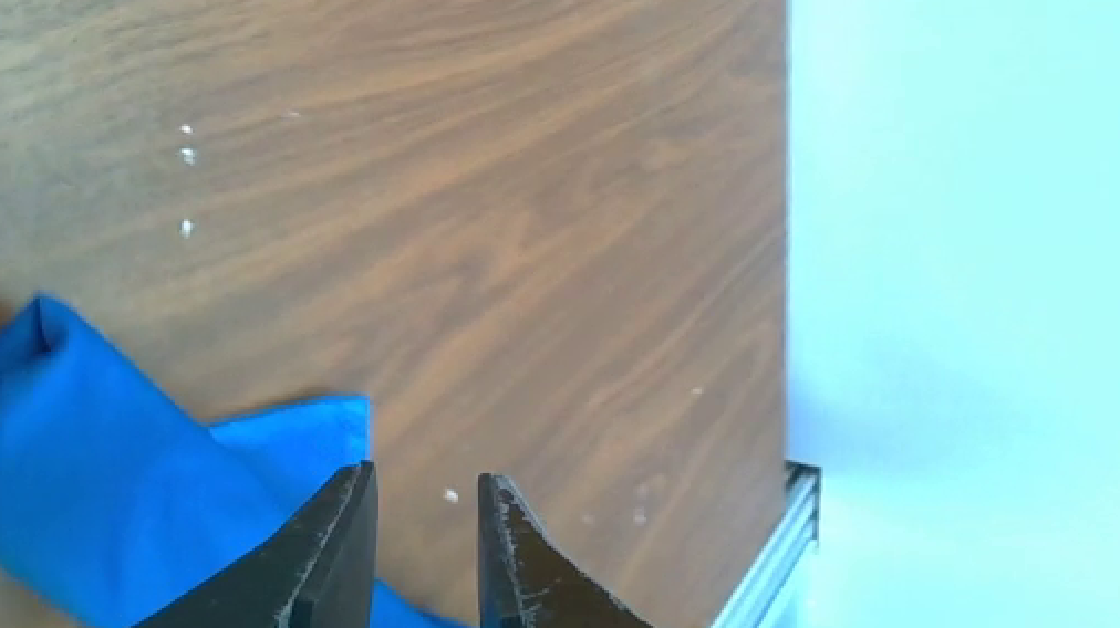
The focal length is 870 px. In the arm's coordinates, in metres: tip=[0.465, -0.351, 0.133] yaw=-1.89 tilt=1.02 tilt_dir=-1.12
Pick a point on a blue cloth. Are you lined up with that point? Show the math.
Blue cloth: pixel (43, 449)
Where the gripper would land if lowered vertically: (140, 388)
Error right in the picture ≈ -0.027 m
Error up in the picture ≈ -0.008 m
Picture right, in the arm's axes = (cos(yaw), sin(yaw)) = (cos(-1.89), sin(-1.89)) = (-0.314, -0.949)
Picture up, in the arm's axes = (-sin(yaw), cos(yaw)) = (0.949, -0.314)
Move = error right · picture right + error up · picture up = -0.027 · (-0.314, -0.949) + (-0.008) · (0.949, -0.314) = (0.001, 0.028) m
Goal = tip + move = (0.465, -0.351) + (0.001, 0.028) = (0.466, -0.323) m
Length of the move = √(0.001² + 0.028²) = 0.028 m
Lined up (within 0.02 m)? 0.028 ≥ 0.02, so no
